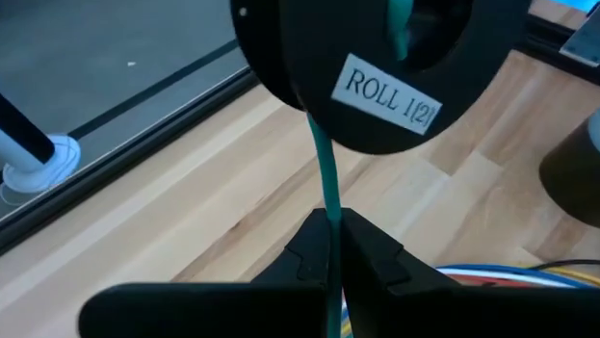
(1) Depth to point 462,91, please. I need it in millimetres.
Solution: Around 83 millimetres
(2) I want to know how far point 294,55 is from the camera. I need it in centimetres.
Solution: Around 6 centimetres
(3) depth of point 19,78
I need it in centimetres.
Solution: Around 172 centimetres
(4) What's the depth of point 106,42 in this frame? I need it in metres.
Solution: Around 1.91 metres
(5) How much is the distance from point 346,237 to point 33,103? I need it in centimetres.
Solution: Around 210 centimetres
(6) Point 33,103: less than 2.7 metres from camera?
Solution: Yes
